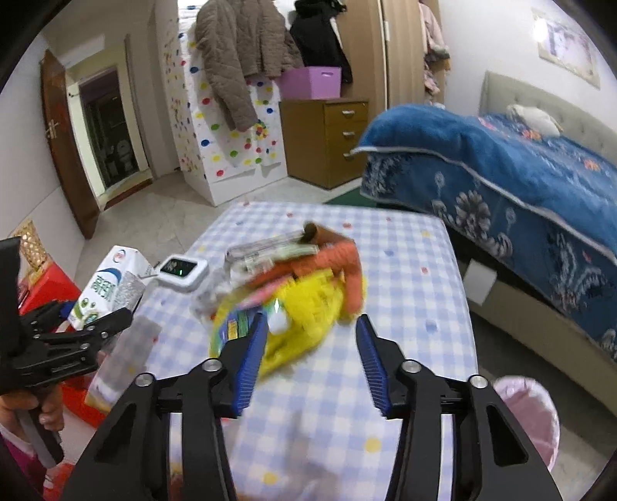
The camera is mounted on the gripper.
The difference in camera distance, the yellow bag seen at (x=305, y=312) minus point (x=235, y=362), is 4 inches.
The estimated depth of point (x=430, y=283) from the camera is 12 inches.
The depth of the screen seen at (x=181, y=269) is 13 inches.
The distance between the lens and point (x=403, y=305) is 11 inches.
